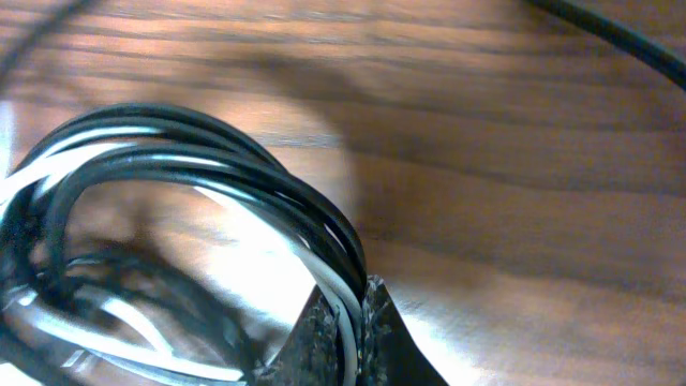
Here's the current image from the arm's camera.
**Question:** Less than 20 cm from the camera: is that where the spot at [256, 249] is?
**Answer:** Yes.

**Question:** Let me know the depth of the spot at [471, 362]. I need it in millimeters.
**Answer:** Roughly 108 mm.

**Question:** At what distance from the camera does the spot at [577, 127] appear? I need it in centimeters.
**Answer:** Roughly 9.7 cm.

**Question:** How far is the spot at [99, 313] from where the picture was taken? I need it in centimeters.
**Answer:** Roughly 12.8 cm.

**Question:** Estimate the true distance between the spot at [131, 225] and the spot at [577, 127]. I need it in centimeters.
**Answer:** Roughly 14.9 cm.

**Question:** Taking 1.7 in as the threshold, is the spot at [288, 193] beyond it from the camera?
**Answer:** Yes.

